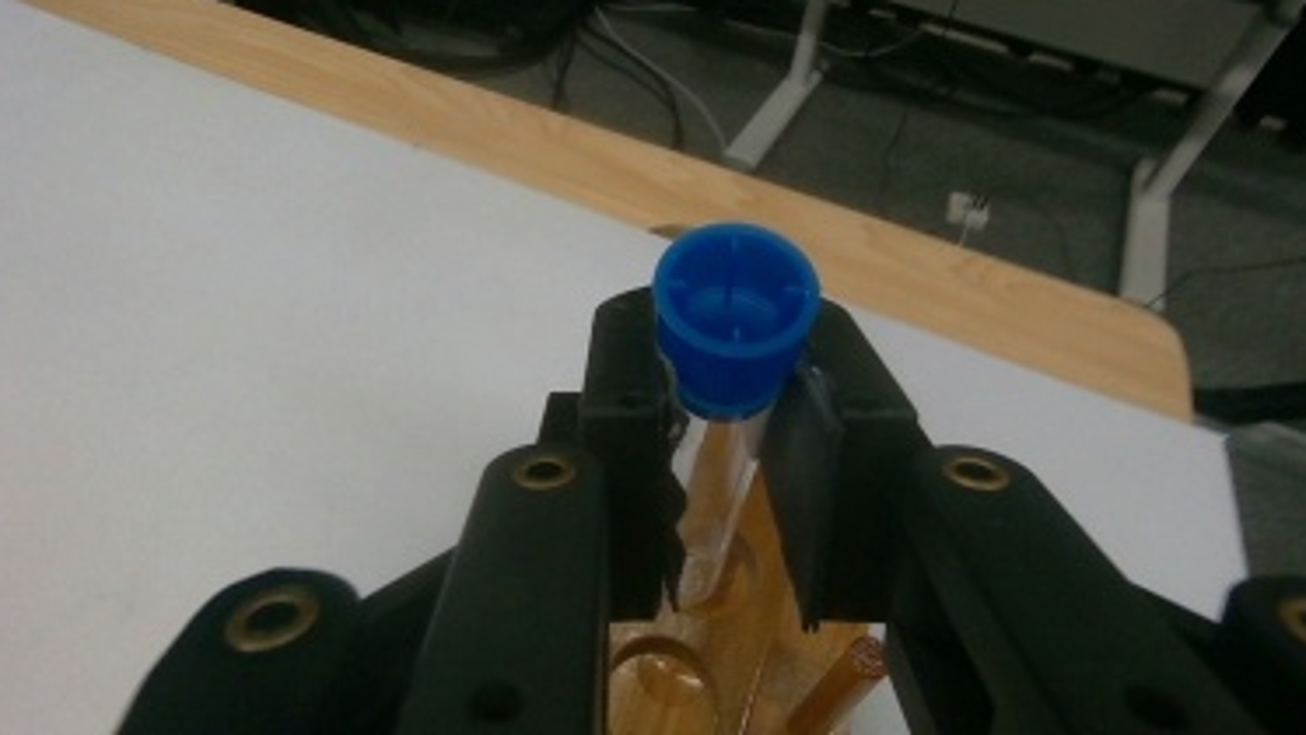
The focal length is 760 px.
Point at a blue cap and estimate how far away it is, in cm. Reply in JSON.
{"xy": [737, 288], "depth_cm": 8.7}
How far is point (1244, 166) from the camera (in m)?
1.668
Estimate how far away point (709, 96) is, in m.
1.685
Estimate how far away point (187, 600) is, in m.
0.235
